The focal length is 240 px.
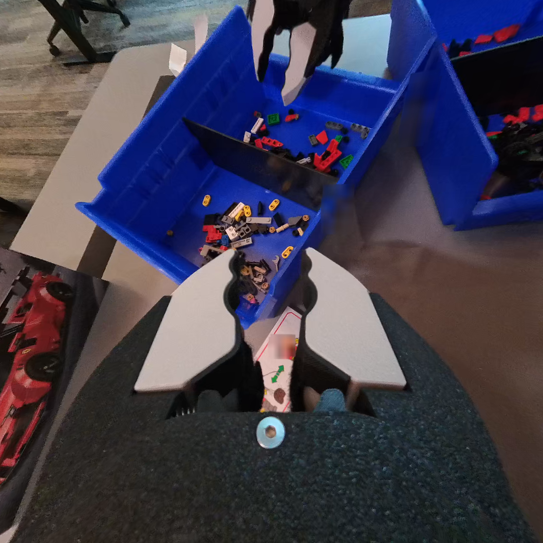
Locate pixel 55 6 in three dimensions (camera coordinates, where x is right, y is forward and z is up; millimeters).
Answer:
(-1364, 1467, 1667)

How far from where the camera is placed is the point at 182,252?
0.303 metres

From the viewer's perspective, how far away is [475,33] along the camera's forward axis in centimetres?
30.5

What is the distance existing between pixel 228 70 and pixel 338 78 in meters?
0.131

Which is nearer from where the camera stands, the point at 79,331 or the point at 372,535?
the point at 372,535

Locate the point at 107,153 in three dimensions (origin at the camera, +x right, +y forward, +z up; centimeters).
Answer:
(-27.7, 39.6, 19.9)

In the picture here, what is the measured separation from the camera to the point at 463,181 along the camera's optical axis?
194 millimetres

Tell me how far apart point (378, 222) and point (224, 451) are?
0.885 ft

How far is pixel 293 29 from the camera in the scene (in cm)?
22.4

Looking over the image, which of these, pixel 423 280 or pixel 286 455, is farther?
pixel 423 280

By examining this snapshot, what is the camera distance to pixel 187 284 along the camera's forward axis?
0.100 m

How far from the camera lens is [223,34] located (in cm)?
25.9

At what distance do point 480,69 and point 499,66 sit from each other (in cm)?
1.7

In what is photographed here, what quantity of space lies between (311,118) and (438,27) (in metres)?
0.189

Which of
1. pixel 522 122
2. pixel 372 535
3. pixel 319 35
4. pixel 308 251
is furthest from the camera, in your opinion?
pixel 522 122

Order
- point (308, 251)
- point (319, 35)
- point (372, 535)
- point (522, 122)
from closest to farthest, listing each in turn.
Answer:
point (372, 535)
point (308, 251)
point (319, 35)
point (522, 122)

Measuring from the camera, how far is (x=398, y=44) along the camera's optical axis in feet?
0.904

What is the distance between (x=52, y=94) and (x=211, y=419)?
2.735 m

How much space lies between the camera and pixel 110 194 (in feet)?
0.794

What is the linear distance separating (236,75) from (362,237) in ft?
0.833

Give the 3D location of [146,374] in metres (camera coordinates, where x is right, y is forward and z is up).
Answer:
(-0.034, 0.066, -0.029)

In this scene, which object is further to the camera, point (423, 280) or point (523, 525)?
point (423, 280)

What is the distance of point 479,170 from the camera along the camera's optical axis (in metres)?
0.172
